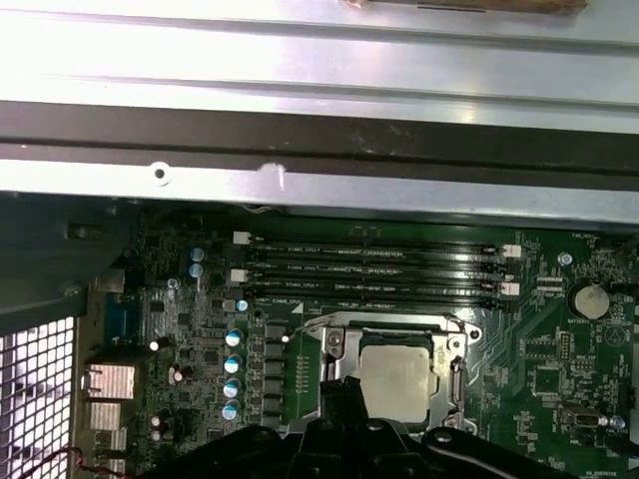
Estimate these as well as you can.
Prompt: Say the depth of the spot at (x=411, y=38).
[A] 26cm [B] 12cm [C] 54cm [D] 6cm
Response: A

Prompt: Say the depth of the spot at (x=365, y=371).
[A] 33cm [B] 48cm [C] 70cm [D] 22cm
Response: D

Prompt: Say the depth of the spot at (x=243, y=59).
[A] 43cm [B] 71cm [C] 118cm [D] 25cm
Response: D

